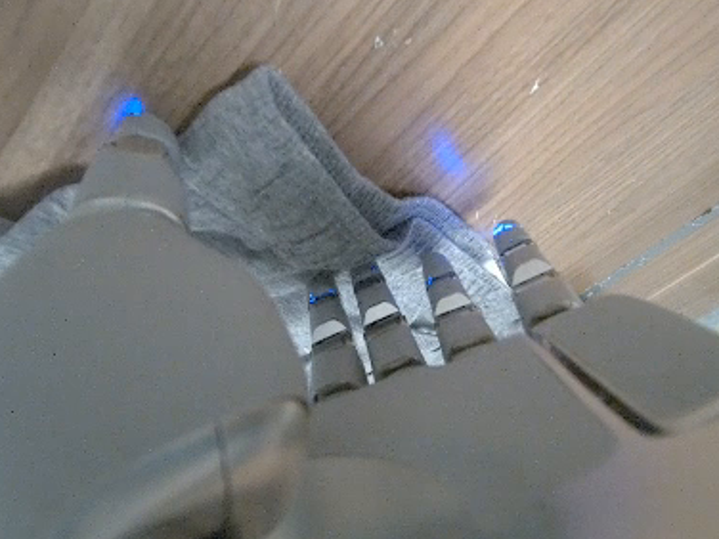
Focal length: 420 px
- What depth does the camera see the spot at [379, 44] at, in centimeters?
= 14.0
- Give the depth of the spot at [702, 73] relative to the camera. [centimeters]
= 19.9
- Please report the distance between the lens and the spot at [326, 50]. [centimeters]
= 13.5
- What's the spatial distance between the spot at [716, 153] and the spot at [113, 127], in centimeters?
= 31.5
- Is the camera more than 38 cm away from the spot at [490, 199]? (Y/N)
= N.
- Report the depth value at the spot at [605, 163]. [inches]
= 8.9
